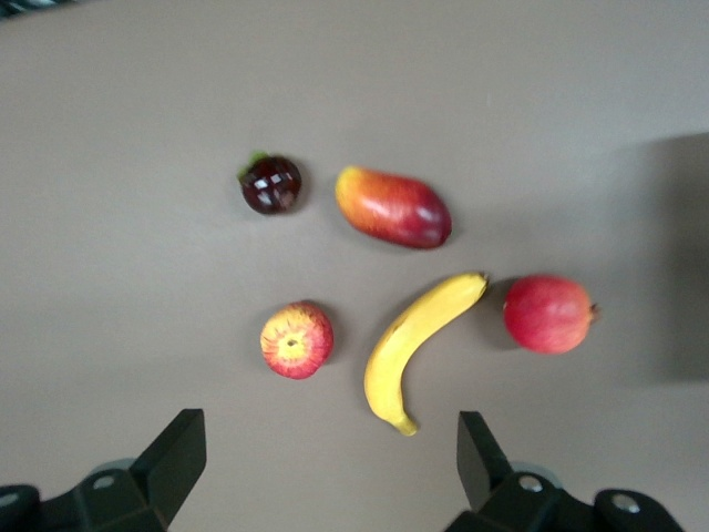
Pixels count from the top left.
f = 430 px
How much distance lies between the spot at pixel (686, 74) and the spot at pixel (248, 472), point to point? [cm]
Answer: Approximately 62.6 cm
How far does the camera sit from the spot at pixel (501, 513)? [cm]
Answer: Approximately 9.0 cm
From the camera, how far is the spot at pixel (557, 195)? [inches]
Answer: Approximately 17.3 in
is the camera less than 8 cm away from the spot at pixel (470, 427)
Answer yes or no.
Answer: No
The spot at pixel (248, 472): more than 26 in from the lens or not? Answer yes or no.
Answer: No
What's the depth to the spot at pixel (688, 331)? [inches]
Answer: Approximately 17.5 in
